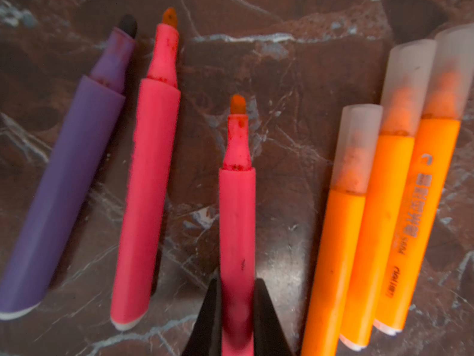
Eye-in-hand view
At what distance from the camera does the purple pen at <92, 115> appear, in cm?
7.5cm, roughly.
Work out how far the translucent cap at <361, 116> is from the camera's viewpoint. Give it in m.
I'd say 0.084m.
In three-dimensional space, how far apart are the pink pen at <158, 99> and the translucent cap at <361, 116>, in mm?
I'd say 81mm.
